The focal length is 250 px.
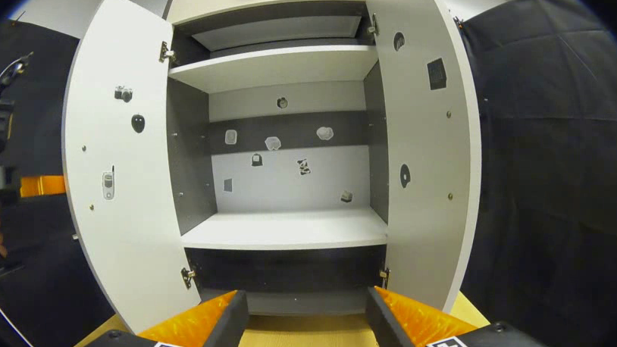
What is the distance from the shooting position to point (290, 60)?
1.696ft

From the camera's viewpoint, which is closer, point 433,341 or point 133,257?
point 433,341

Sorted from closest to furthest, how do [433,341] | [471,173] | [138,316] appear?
1. [433,341]
2. [471,173]
3. [138,316]

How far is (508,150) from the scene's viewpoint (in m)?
0.74

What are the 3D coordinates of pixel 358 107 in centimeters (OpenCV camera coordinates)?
(15.4, -23.1, 71.8)

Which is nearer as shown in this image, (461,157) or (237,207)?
(461,157)

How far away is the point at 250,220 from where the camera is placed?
2.186ft

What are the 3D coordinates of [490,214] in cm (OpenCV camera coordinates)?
(80.8, 19.0, 83.8)

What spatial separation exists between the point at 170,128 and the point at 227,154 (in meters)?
0.25

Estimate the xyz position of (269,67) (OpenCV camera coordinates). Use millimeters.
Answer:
(-96, -305, 556)

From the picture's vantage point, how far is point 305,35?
2.177 ft

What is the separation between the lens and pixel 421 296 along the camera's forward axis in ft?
0.92

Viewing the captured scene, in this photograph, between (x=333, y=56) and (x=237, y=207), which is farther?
(x=237, y=207)

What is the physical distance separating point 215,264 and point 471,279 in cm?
113.9

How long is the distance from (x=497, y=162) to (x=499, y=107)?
270 mm

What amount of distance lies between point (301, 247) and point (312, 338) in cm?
32.0

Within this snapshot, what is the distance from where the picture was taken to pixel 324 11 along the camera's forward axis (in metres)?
0.51

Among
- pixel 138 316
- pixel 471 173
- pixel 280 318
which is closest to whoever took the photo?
pixel 471 173

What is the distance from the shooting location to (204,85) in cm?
61.6

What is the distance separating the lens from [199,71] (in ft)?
1.66

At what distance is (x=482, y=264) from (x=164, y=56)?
1.45 m

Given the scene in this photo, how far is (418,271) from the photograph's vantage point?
1.013ft

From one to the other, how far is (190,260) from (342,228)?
0.40 metres
